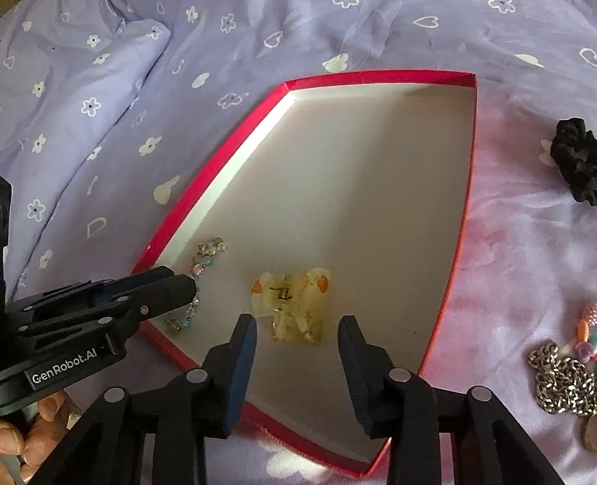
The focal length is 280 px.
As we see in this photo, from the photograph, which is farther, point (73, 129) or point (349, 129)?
point (73, 129)

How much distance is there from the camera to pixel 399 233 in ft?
0.521

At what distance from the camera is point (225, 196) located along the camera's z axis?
0.814 feet

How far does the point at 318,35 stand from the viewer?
337 mm

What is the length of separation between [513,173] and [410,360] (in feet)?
0.471

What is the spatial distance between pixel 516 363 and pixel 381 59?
0.327 metres

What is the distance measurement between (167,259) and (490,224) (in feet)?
0.787

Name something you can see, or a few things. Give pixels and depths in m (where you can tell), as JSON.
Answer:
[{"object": "black scrunchie", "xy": [584, 159]}, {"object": "silver chain", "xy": [564, 382]}, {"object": "red-rimmed box", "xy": [395, 217], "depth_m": 0.166}, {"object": "pillow", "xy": [35, 95]}, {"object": "pastel bead bracelet", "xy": [205, 258]}]

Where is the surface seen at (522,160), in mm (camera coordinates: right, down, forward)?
(162, -60, 150)

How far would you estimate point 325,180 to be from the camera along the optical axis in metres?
0.209

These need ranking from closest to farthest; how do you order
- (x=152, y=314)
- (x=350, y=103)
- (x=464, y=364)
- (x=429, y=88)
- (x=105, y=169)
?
(x=464, y=364), (x=152, y=314), (x=429, y=88), (x=350, y=103), (x=105, y=169)

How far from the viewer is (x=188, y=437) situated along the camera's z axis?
2.07 inches

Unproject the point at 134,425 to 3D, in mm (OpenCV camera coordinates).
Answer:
(-48, 53, 59)

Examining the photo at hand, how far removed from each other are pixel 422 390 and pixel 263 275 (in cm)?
11.3

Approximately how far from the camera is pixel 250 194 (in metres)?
0.235

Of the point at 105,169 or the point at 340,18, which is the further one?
the point at 105,169

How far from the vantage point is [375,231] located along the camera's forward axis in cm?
16.6

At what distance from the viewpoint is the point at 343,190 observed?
196mm
